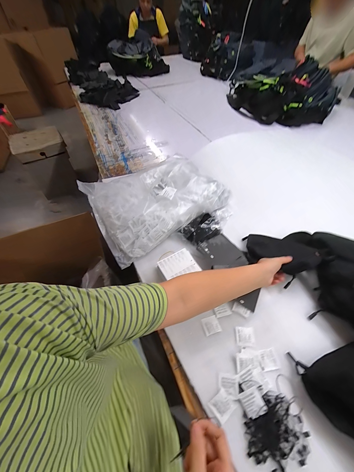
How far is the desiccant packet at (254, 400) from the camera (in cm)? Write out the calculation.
Edges: (246, 390), (259, 416)
Real size ~ 5.6 cm
Apparent size = sqrt((259 - 246)**2 + (416 - 390)**2) = 29 px
Focal length ~ 200 px
Depth = focal length * real size / apparent size = 200 * 5.6 / 29 = 38.6 cm
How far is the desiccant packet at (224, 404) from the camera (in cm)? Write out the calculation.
Edges: (232, 398), (214, 416)
Real size ~ 5.0 cm
Apparent size = sqrt((232 - 214)**2 + (416 - 398)**2) = 25 px
Depth = focal length * real size / apparent size = 200 * 5.0 / 25 = 40.0 cm
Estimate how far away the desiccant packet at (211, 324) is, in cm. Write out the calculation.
Edges: (208, 316), (214, 334)
Real size ~ 4.4 cm
Apparent size = sqrt((214 - 208)**2 + (334 - 316)**2) = 19 px
Depth = focal length * real size / apparent size = 200 * 4.4 / 19 = 46.3 cm
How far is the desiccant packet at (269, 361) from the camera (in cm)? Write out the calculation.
Edges: (265, 349), (270, 371)
Real size ~ 4.9 cm
Apparent size = sqrt((270 - 265)**2 + (371 - 349)**2) = 23 px
Depth = focal length * real size / apparent size = 200 * 4.9 / 23 = 42.6 cm
